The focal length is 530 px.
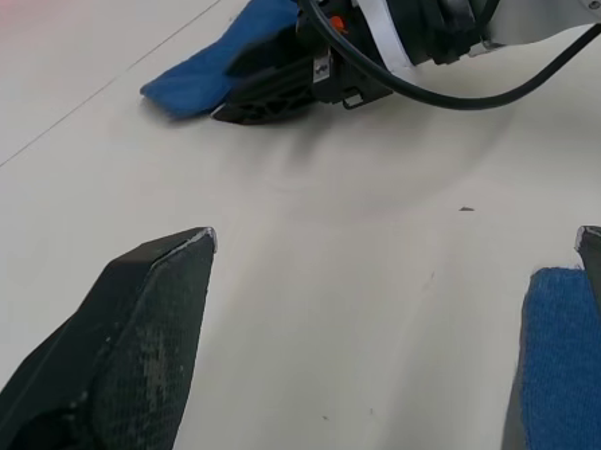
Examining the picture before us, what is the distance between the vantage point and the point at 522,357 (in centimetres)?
20.5

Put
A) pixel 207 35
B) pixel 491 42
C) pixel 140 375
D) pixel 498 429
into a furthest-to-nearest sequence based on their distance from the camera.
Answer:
pixel 207 35 > pixel 491 42 > pixel 498 429 > pixel 140 375

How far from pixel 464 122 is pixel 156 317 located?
0.890 feet

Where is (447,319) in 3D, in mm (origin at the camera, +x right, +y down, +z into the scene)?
(63, 40, 224)

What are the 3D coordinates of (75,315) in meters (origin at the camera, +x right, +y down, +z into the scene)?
(-0.028, 0.011, 0.069)

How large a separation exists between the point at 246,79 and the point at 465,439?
0.21m

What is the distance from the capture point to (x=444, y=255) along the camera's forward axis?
24.6 centimetres

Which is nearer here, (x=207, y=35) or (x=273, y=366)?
(x=273, y=366)

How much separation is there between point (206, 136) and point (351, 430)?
7.29 inches

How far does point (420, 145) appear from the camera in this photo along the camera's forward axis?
11.66 inches

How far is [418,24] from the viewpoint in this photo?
0.774ft

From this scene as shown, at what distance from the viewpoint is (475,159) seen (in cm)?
28.7

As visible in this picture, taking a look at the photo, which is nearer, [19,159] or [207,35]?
[19,159]

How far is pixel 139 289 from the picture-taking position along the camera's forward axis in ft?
0.23

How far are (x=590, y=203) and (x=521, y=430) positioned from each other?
0.13 metres

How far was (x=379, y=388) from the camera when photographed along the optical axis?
8.11 inches

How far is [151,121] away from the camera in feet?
1.06

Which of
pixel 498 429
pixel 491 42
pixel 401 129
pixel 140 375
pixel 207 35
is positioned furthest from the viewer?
pixel 207 35

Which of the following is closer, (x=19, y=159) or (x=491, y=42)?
(x=491, y=42)

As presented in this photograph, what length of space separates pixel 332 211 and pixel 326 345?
0.243 feet

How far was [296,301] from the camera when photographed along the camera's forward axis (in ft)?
0.77

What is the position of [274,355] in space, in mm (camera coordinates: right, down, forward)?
(-10, 52, 218)

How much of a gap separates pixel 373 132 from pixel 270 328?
0.14 m
